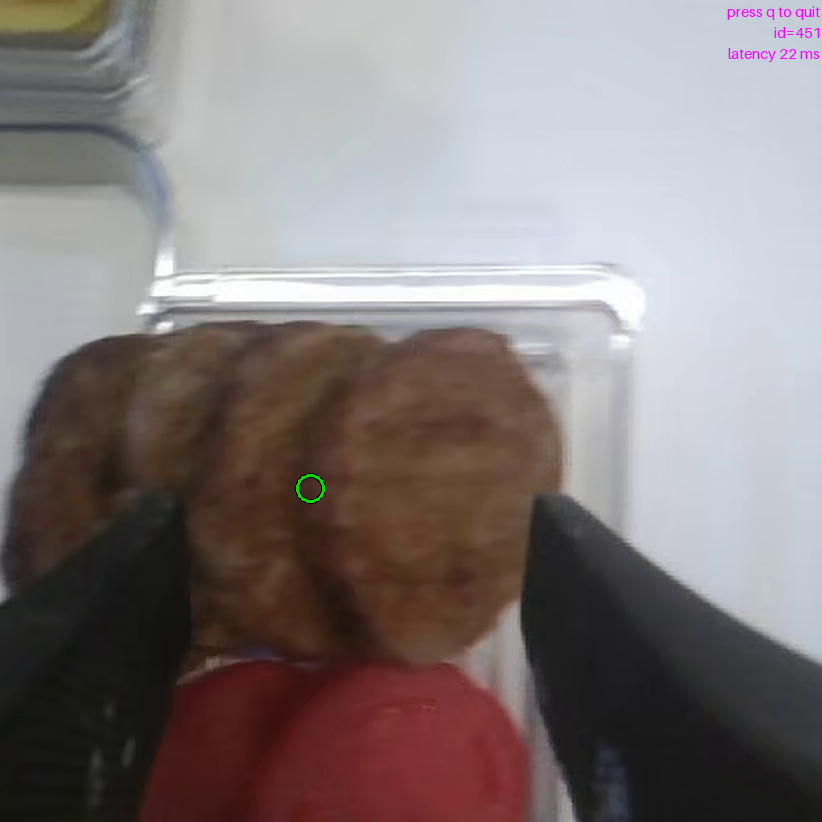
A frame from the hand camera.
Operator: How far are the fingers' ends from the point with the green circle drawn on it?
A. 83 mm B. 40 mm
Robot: A
